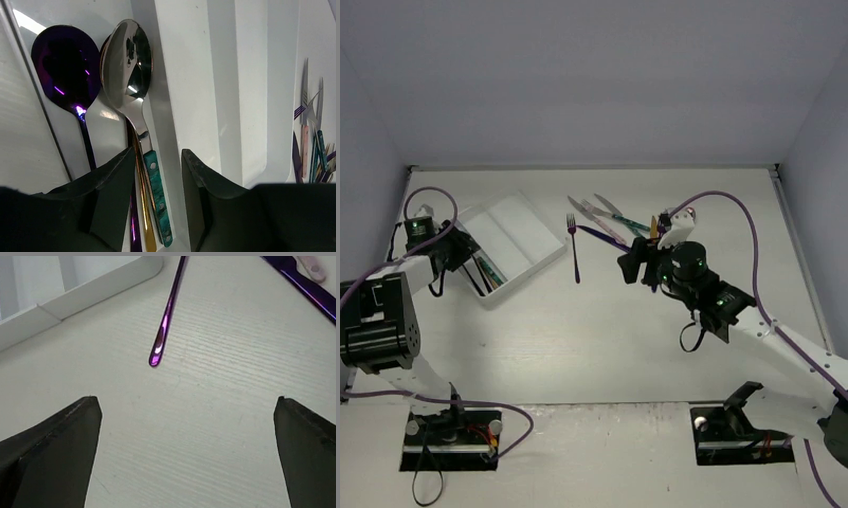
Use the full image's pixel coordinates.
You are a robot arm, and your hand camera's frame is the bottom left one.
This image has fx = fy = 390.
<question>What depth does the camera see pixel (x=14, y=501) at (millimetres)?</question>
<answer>82</answer>
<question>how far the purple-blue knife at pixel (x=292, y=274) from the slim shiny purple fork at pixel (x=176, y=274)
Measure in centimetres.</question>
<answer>11.4</answer>
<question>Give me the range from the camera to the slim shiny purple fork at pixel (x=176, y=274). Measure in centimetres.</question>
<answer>38.7</answer>
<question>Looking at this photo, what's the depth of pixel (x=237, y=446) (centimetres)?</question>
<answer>32.5</answer>
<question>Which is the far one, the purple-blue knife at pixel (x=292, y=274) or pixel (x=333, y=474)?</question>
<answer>purple-blue knife at pixel (x=292, y=274)</answer>
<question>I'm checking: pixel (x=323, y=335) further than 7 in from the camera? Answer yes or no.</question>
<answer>Yes.</answer>
